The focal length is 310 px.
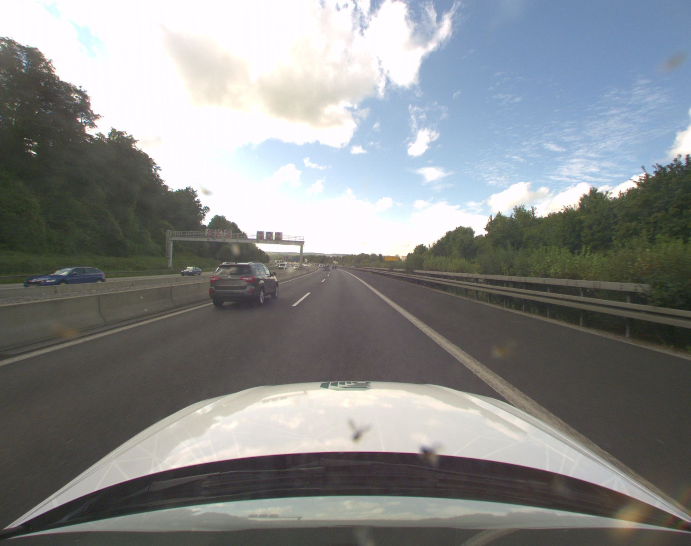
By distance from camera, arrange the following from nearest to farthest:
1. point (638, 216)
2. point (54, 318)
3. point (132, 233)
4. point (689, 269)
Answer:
1. point (689, 269)
2. point (54, 318)
3. point (638, 216)
4. point (132, 233)

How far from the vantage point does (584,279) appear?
365 inches

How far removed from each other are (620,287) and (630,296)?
0.31 m

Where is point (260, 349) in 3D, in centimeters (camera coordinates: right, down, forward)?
(-159, 139, 574)

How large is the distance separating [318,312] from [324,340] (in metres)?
3.95

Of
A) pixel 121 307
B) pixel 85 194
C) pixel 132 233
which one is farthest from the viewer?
pixel 132 233

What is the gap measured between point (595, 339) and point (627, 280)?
2037 mm

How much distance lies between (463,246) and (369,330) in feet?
213

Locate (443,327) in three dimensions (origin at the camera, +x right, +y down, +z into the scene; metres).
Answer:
(2.37, 1.31, 7.60)

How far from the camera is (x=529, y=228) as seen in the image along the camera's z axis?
5260 centimetres

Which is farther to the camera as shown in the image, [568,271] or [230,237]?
[230,237]

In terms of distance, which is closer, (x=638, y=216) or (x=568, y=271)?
(x=568, y=271)

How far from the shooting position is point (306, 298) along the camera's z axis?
14.6 metres

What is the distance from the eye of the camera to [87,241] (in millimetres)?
54219

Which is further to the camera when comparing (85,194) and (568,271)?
(85,194)

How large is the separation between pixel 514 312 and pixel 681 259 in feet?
14.9

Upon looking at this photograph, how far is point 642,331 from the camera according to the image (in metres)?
7.60

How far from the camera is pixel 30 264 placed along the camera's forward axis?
34.8 metres

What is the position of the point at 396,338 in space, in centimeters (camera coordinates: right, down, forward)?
(106, 134, 648)

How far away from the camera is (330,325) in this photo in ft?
26.2

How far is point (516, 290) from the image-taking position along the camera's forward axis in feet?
35.9

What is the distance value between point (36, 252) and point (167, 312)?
52596 mm

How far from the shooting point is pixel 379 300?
13630 millimetres
